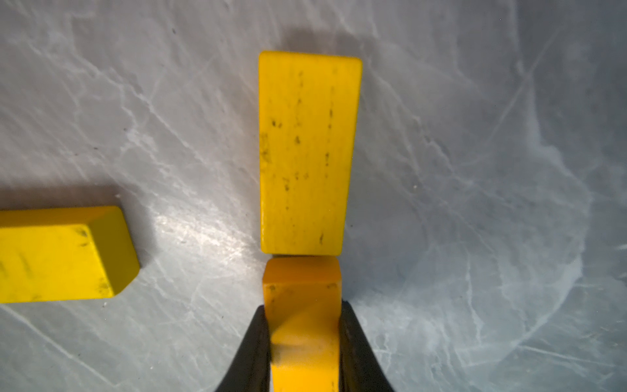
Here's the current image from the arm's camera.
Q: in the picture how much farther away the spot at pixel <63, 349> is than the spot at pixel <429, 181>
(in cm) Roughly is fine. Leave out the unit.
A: 2
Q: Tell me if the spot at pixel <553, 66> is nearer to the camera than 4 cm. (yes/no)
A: No
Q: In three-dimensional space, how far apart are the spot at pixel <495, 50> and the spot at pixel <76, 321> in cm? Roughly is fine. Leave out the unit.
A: 20
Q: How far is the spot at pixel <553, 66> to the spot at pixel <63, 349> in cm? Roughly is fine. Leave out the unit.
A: 23
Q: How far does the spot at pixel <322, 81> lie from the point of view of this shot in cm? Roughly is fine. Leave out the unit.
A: 6
